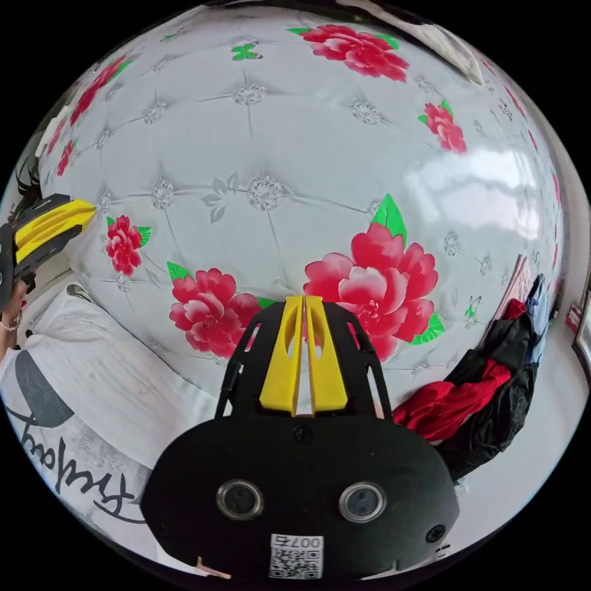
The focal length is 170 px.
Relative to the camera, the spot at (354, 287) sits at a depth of 158 mm.
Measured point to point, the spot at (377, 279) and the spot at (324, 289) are 53 mm apart.
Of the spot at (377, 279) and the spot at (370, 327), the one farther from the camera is the spot at (370, 327).
